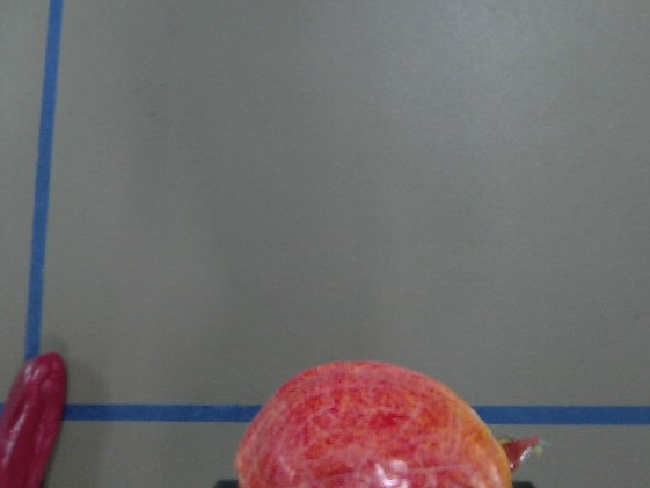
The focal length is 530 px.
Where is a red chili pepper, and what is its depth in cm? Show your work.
Position in the image: (14, 458)
Endpoints: (0, 416), (53, 445)
Apparent span = sqrt((53 - 0)^2 + (445 - 416)^2) = 60 px
Actual span: about 3.5 cm
Distance = focal length * actual span / apparent span = 530 * 3.5 / 60 = 30.9 cm
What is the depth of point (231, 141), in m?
0.345
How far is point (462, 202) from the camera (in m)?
0.321
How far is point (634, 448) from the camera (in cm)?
29.0
